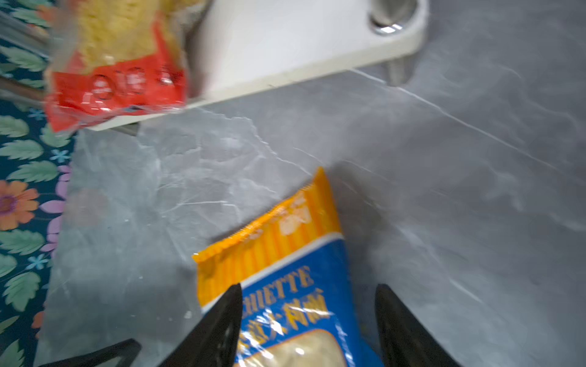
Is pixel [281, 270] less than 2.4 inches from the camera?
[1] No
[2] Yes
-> 1
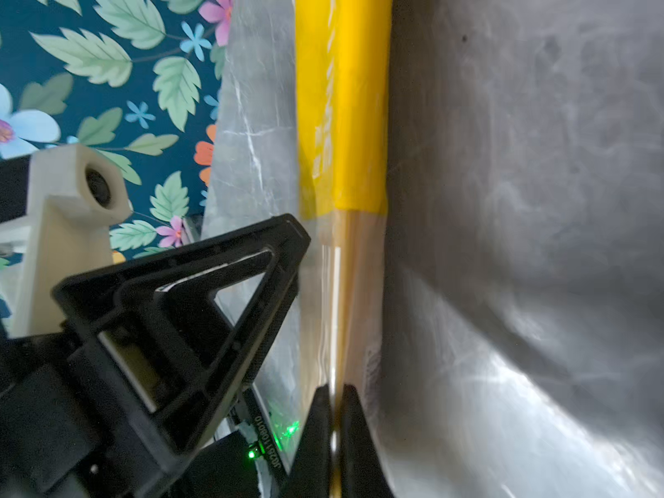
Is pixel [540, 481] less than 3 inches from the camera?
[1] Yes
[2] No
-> 2
